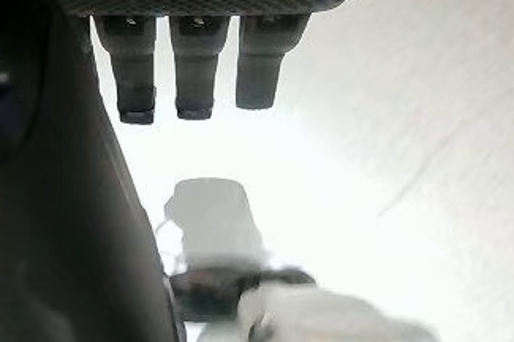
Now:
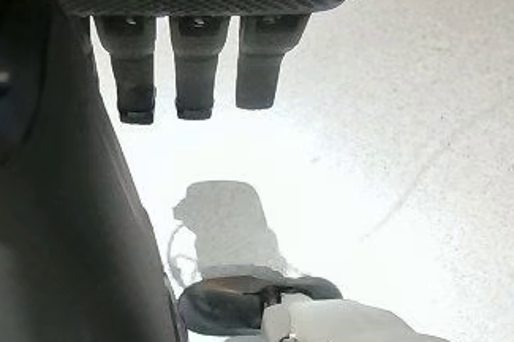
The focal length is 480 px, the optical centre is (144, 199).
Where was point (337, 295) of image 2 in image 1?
[311, 283]
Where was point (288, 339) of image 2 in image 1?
[260, 324]
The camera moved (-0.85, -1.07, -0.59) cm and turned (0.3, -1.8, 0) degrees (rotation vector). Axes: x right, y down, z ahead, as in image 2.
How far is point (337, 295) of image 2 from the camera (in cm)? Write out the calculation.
Same point in image 1: (311, 283)
Lens distortion: small
Without the rotation = (311, 283) rotated by (-0.3, 1.8, 0) degrees = (328, 287)
Parallax in x = 328 − 337 = -9 px, too small to triangulate
Depth by eye ≈ 59.4 cm
